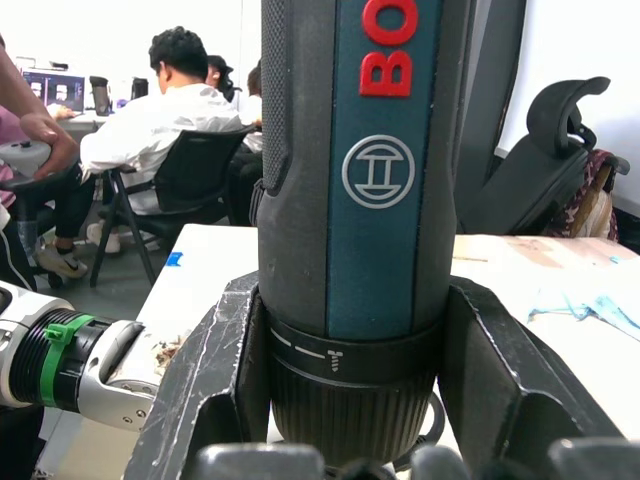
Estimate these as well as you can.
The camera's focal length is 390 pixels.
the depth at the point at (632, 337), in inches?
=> 18.0 inches
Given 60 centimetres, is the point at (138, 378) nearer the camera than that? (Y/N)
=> Y
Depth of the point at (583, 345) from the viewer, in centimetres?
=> 43.4 centimetres
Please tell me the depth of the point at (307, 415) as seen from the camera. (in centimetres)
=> 7.6 centimetres
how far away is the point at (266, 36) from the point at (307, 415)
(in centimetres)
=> 6.9 centimetres
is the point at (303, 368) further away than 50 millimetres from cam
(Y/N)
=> Y
